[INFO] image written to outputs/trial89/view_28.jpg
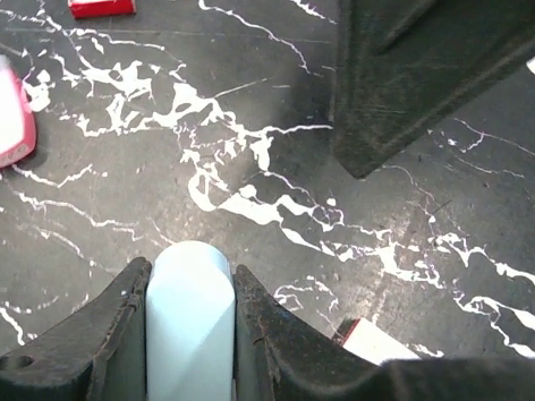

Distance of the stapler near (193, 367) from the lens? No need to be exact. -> 5 inches.
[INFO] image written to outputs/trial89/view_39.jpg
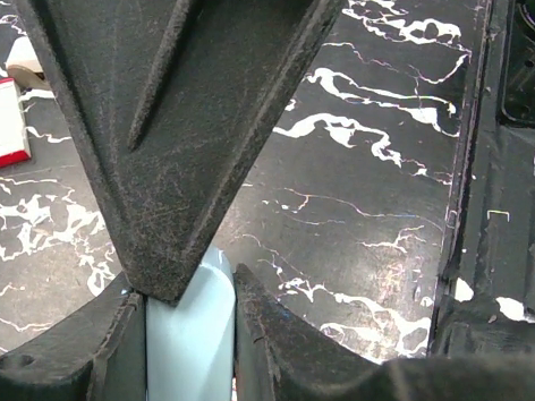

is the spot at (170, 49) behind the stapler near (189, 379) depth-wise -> No.
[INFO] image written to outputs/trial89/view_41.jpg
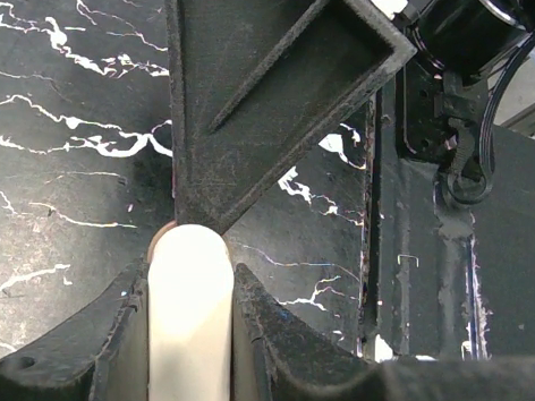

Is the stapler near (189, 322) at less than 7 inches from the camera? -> Yes.
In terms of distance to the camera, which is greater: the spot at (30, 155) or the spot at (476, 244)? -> The spot at (476, 244).
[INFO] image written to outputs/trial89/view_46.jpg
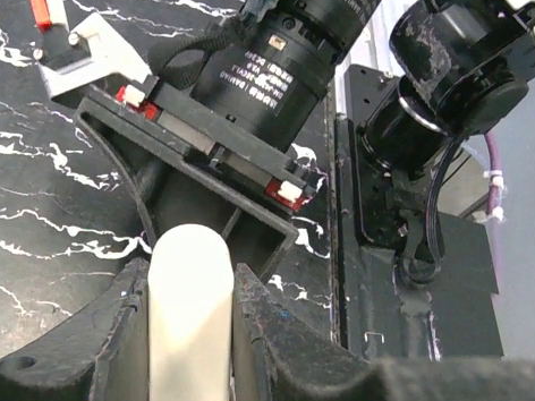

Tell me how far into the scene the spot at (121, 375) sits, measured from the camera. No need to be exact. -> 3 inches.
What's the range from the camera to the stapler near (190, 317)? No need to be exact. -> 5 inches.
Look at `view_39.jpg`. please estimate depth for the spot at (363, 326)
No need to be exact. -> 12 inches.
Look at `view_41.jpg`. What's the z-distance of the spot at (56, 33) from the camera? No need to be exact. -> 11 inches.
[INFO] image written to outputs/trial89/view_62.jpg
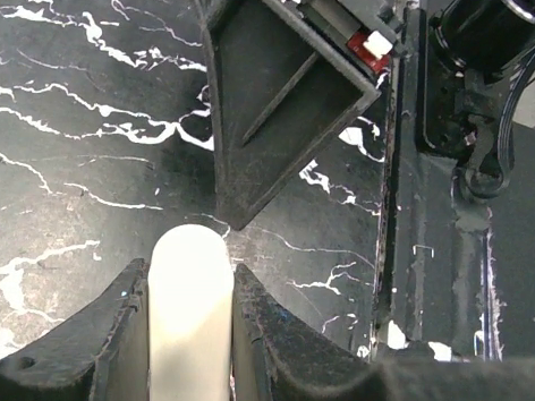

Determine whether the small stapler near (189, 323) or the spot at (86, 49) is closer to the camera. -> The small stapler near (189, 323).
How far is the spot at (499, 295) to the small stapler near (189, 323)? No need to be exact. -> 10 inches.
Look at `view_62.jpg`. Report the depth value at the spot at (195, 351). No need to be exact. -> 5 inches.
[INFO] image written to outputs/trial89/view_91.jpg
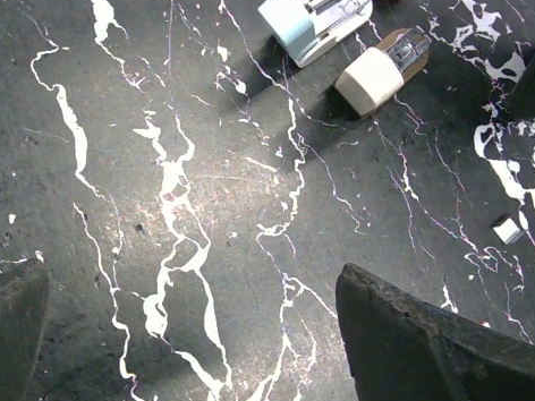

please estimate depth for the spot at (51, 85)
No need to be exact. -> 10 inches.
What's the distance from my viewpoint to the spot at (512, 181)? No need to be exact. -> 12 inches.
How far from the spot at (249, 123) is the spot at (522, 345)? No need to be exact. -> 8 inches.
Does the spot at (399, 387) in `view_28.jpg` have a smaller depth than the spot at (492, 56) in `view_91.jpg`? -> Yes.
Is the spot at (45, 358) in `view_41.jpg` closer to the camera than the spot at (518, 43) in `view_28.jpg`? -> Yes.
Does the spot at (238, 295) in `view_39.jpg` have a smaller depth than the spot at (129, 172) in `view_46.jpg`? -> Yes.
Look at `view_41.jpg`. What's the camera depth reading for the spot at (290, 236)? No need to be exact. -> 11 inches.
